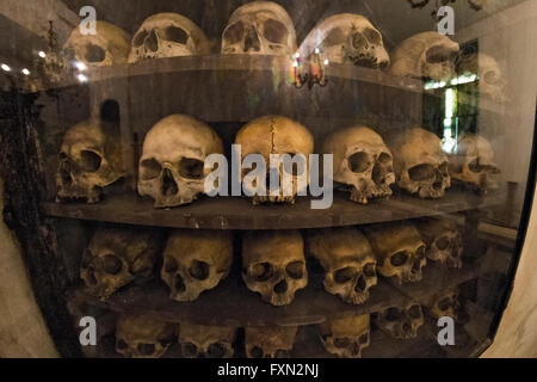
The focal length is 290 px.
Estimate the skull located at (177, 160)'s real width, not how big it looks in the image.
Approximately 128 mm

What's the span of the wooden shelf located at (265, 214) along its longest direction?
Approximately 765 mm

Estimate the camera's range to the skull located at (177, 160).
Approximately 525 mm

